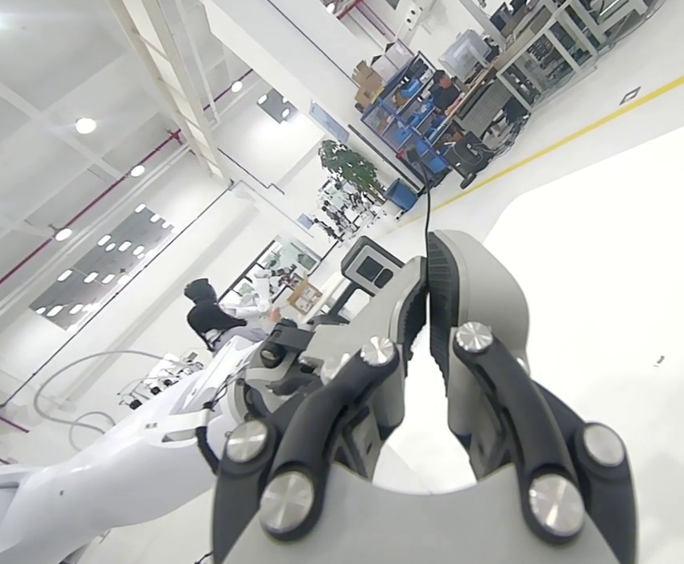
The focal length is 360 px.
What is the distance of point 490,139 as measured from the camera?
3.821 metres

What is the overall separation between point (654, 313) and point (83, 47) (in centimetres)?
654.2

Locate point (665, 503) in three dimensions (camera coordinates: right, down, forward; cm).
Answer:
(21.8, 15.2, 21.0)

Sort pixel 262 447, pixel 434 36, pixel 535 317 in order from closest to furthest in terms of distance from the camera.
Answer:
pixel 262 447 → pixel 535 317 → pixel 434 36

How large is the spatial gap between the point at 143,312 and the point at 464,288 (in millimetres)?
7516

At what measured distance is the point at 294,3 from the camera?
4.123 meters

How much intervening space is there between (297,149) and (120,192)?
3034mm

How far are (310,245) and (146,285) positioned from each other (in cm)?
271.7

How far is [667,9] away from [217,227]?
275.83 inches

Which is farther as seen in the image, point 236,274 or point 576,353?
point 236,274

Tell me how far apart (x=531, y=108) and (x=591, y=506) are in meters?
4.696

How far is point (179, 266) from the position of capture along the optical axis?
7033mm

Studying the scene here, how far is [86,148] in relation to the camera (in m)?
6.220

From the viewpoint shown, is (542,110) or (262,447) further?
(542,110)

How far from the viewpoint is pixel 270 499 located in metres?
0.067

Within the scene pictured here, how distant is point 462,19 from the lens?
4.352 meters

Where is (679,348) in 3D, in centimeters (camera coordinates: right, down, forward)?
(28.7, 5.9, 25.0)

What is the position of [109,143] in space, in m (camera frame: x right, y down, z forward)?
(-3.524, -2.252, 6.536)

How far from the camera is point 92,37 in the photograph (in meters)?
5.014

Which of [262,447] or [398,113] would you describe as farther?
[398,113]

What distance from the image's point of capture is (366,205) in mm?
5949

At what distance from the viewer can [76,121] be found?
5.810 meters

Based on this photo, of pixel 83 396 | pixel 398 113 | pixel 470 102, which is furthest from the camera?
pixel 83 396
